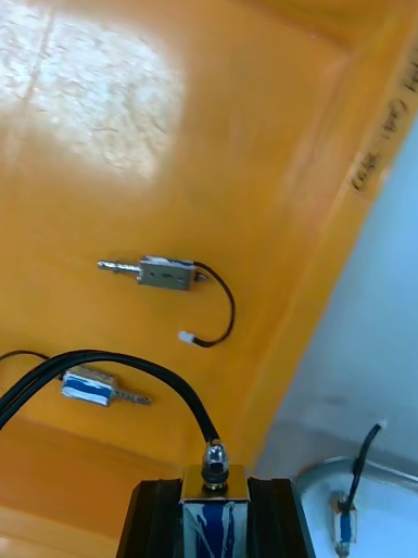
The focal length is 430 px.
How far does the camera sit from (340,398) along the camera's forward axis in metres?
0.270

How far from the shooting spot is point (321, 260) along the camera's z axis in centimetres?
18.2

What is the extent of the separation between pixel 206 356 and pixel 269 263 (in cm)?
6.8

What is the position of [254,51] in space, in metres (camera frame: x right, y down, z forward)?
(0.024, -0.120, 0.226)

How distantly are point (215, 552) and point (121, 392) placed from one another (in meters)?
0.175

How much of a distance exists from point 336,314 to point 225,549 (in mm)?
188

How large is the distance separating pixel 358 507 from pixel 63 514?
0.637 feet

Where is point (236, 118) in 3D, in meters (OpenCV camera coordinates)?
(0.015, -0.087, 0.233)

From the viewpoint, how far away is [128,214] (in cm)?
24.2

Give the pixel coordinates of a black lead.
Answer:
[101, 356]

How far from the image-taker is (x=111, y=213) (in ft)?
0.792

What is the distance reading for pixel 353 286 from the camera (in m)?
0.255

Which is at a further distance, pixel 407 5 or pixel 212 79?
pixel 212 79

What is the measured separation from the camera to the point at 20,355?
0.843 ft

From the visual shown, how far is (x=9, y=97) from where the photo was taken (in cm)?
22.8

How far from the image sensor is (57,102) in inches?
9.01

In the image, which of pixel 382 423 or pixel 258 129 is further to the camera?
pixel 382 423

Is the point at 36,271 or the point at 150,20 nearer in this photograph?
the point at 150,20
